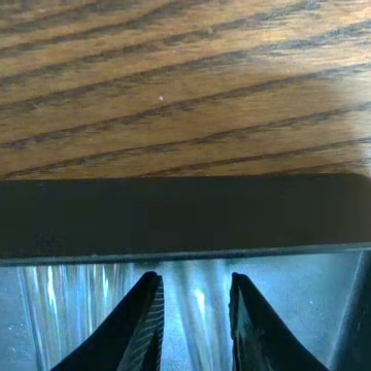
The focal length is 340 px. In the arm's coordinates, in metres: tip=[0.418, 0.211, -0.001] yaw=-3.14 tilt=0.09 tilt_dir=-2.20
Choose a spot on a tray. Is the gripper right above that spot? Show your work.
Tray: at (177, 220)
Spot straight below the gripper: (195, 274)
Error right in the image ≈ -0.005 m
Error up in the image ≈ 0.035 m
Image right, in the arm's axes = (cos(yaw), sin(yaw)) = (cos(-3.14), sin(-3.14)) = (-1.000, -0.002)
Image up, in the arm's axes = (-sin(yaw), cos(yaw)) = (0.002, -1.000)
Move = error right × image right + error up × image up = -0.005 × (-1.000, -0.002) + 0.035 × (0.002, -1.000) = (0.005, -0.035) m
Target = tip + move = (0.418, 0.211) + (0.005, -0.035) = (0.423, 0.176) m
Length of the move = √(0.005² + (-0.035)²) = 0.035 m
Lined up (within 0.02 m)? 0.035 ≥ 0.02, so no
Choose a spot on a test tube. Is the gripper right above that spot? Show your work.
Test tube: at (199, 313)
Spot straight below the gripper: (195, 274)
Error right in the image ≈ 0.002 m
Error up in the image ≈ -0.017 m
Image right, in the arm's axes = (cos(yaw), sin(yaw)) = (cos(-3.14), sin(-3.14)) = (-1.000, -0.002)
Image up, in the arm's axes = (-sin(yaw), cos(yaw)) = (0.002, -1.000)
Move = error right × image right + error up × image up = 0.002 × (-1.000, -0.002) + (-0.017) × (0.002, -1.000) = (-0.002, 0.017) m
Target = tip + move = (0.418, 0.211) + (-0.002, 0.017) = (0.416, 0.228) m
Length of the move = √((-0.002)² + 0.017²) = 0.017 m
Lined up (within 0.02 m)? 0.017 < 0.02, so yes
